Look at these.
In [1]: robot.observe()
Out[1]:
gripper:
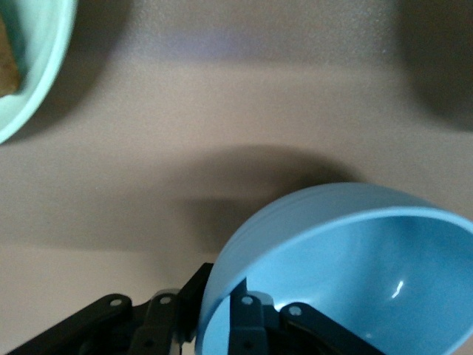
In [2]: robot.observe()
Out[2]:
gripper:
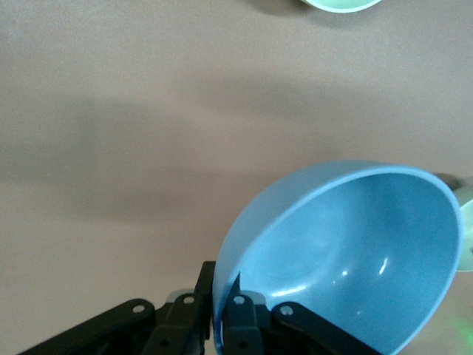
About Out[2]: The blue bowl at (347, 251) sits 191 mm from the camera.
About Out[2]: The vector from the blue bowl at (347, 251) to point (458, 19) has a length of 310 mm.
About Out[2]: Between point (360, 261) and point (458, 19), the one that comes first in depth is point (360, 261).
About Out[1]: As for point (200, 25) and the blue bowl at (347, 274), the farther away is the blue bowl at (347, 274).
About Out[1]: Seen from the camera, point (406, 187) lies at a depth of 155 mm.
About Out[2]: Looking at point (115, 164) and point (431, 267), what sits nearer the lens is point (431, 267).
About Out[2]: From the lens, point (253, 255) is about 182 mm away.
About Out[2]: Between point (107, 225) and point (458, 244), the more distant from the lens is point (107, 225).
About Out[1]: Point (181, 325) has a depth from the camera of 95 mm.
